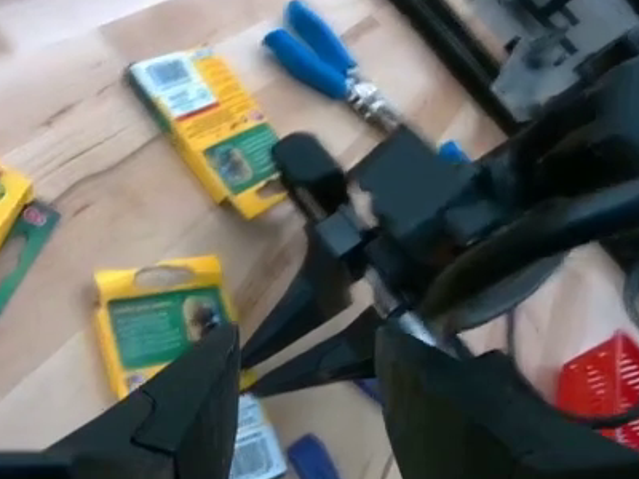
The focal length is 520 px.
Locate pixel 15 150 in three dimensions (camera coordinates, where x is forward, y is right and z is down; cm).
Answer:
(24.1, -15.0, -4.4)

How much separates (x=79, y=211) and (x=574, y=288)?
46.3 cm

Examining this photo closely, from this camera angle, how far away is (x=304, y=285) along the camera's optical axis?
253mm

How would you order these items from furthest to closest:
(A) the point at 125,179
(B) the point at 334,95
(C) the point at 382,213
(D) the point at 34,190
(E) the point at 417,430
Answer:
1. (B) the point at 334,95
2. (A) the point at 125,179
3. (D) the point at 34,190
4. (C) the point at 382,213
5. (E) the point at 417,430

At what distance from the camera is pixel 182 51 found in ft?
1.07

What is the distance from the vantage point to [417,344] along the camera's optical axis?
0.316 ft

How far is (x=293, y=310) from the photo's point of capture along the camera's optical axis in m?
0.25

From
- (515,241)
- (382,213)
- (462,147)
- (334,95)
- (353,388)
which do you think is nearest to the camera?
(515,241)

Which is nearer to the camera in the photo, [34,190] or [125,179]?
[34,190]

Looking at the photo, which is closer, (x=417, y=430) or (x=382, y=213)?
(x=417, y=430)

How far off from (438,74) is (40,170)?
42.4 centimetres

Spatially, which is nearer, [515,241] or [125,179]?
[515,241]

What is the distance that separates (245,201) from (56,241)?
109mm

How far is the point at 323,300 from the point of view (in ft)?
0.86

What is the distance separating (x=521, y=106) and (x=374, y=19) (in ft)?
0.63

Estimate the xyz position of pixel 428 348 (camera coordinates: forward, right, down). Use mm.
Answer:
(95, 19, 20)

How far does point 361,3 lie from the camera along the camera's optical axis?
0.52 m

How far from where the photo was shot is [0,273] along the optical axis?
0.21 metres

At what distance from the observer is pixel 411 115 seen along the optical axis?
19.06 inches

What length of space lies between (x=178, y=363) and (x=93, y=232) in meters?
0.19

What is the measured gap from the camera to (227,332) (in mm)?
101

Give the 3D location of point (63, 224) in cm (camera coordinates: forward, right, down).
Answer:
(24.0, -12.5, -0.8)

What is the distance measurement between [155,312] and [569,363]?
350 millimetres
